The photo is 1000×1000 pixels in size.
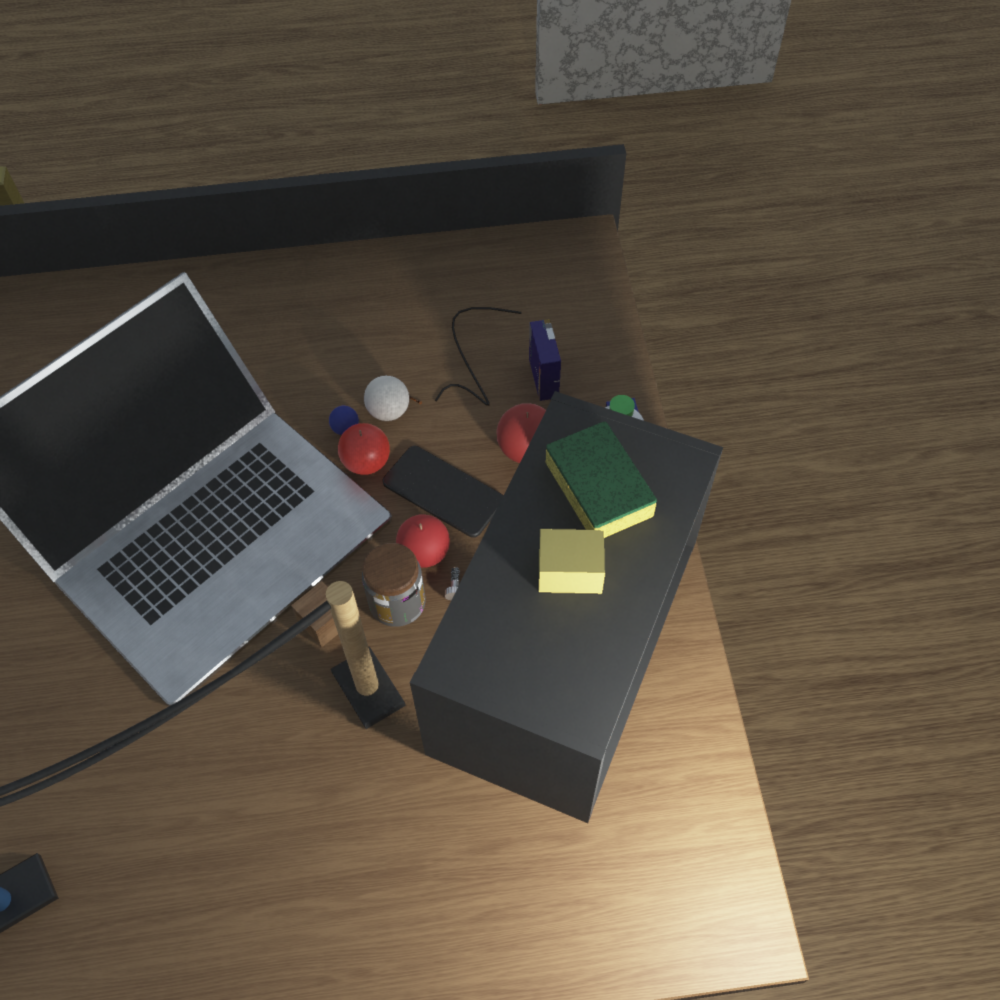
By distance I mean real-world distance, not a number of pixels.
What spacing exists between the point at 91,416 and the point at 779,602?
128.8 centimetres

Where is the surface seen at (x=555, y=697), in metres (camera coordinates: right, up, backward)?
(0.053, -0.190, -1.058)

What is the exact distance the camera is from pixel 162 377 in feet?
4.565

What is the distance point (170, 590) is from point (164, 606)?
0.022 metres

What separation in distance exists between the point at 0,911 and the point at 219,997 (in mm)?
252

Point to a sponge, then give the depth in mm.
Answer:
(600, 480), 1146 mm

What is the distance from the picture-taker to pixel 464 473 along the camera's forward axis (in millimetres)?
1442

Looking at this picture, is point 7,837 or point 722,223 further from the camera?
point 722,223

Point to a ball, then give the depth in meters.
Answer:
(386,398), 1.450 meters

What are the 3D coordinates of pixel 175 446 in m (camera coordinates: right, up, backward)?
(-0.419, 0.069, -1.420)

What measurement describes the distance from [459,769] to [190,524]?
1.543 ft

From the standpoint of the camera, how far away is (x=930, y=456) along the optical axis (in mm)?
2233

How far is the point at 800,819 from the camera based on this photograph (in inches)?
73.08

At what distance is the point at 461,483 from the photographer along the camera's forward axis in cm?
143.4

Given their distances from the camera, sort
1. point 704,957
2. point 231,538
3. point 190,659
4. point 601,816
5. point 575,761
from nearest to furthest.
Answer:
point 575,761, point 704,957, point 601,816, point 190,659, point 231,538

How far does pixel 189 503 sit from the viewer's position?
141.8cm

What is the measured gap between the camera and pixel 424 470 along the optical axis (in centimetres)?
144.6

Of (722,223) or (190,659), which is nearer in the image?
(190,659)

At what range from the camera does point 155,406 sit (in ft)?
4.572
